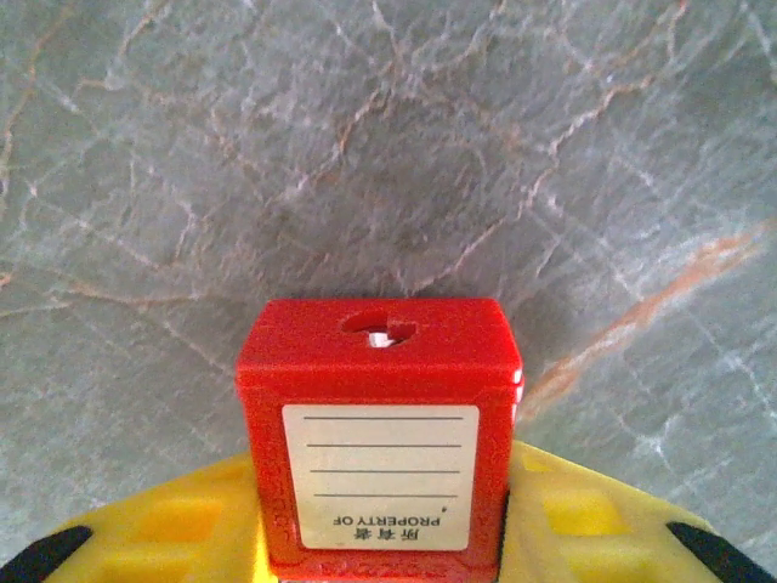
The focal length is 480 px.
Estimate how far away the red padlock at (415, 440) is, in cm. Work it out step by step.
Real span ≈ 3.7 cm
Edge pixels: (250, 440), (511, 440)
Span in pixels = 511 - 250 = 261 px
Depth = focal length * real span / span in pixels = 480 * 3.7 / 261 = 6.8 cm
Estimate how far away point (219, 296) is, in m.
0.08
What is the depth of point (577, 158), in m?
0.07
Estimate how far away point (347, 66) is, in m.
0.07
